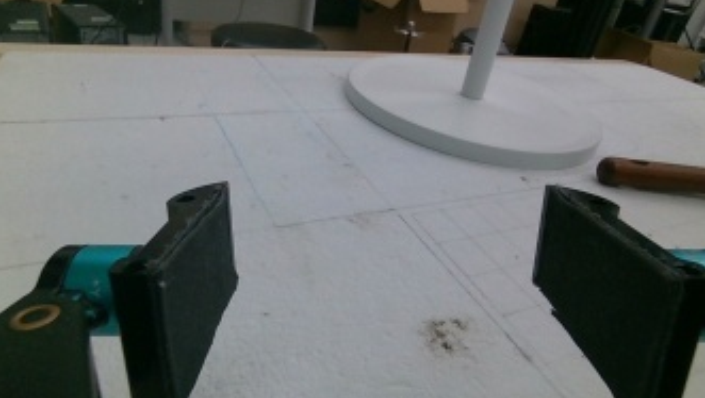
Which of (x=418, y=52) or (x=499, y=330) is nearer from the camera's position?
(x=499, y=330)

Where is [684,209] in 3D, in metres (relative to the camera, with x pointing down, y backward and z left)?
(0.007, -0.300, -0.213)

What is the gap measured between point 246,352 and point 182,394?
87 mm

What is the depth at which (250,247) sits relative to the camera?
7.94 inches

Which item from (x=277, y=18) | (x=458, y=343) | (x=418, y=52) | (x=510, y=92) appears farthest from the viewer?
(x=418, y=52)

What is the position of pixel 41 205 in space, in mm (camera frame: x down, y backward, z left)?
(3, -203, 139)

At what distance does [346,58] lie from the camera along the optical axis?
0.470m

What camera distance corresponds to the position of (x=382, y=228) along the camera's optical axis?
0.228 m

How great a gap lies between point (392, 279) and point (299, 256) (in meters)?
0.042

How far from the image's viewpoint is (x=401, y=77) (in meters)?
0.404

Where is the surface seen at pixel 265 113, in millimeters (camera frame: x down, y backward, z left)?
(-60, -321, 61)

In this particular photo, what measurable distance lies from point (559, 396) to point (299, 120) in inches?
9.00

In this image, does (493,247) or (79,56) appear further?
(79,56)

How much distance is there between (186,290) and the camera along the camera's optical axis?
0.076 metres

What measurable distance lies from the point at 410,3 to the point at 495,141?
6.755 feet

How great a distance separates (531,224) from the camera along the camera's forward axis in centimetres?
25.4

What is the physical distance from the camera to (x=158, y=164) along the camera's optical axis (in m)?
0.246

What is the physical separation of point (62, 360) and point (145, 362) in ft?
0.054

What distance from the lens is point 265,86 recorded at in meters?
0.366

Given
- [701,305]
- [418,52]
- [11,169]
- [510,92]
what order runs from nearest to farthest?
1. [701,305]
2. [11,169]
3. [510,92]
4. [418,52]

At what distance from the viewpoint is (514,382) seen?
164 mm

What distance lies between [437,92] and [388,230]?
0.197 metres

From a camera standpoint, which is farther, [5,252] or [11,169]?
[11,169]
